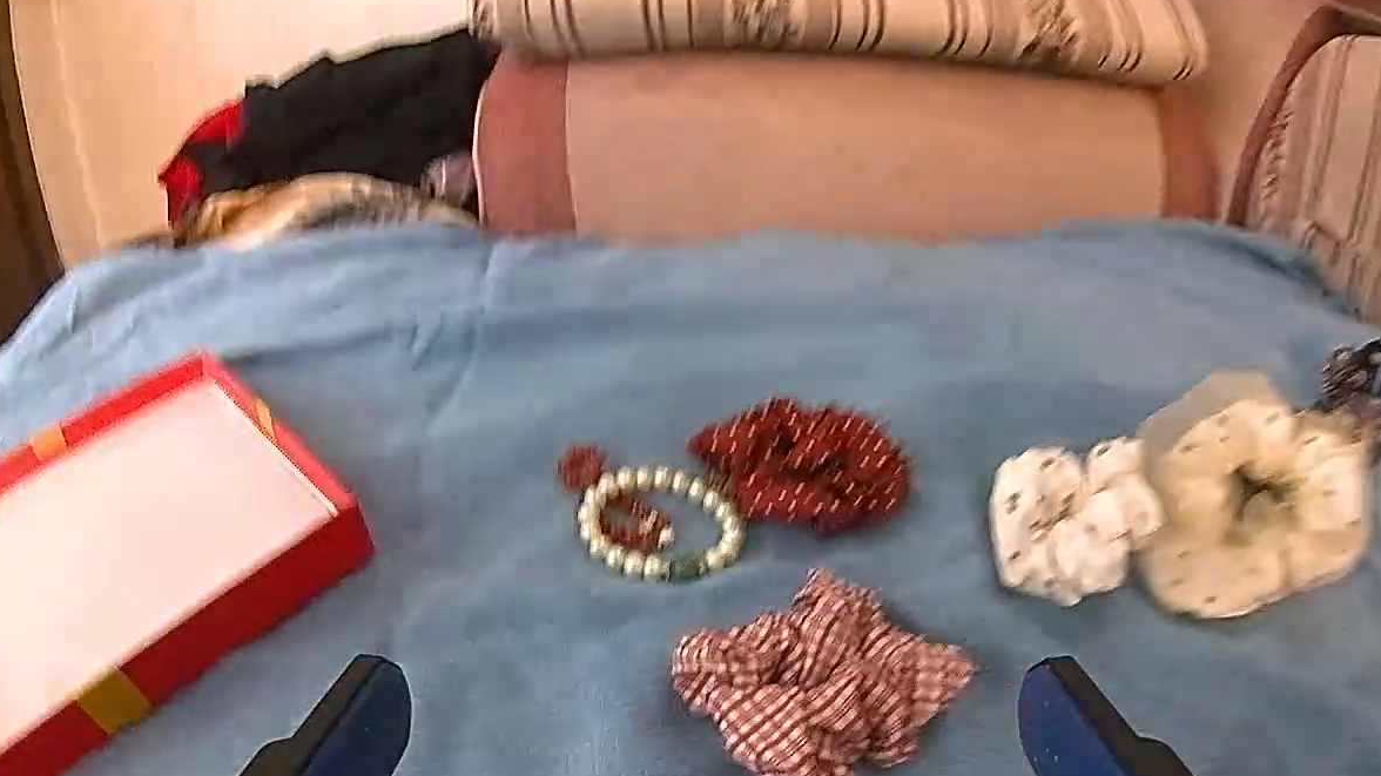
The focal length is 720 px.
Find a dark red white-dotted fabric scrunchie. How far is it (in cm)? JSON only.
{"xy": [823, 469], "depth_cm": 31.0}
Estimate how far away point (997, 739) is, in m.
0.22
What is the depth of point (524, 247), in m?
0.61
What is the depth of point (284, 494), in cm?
31.9
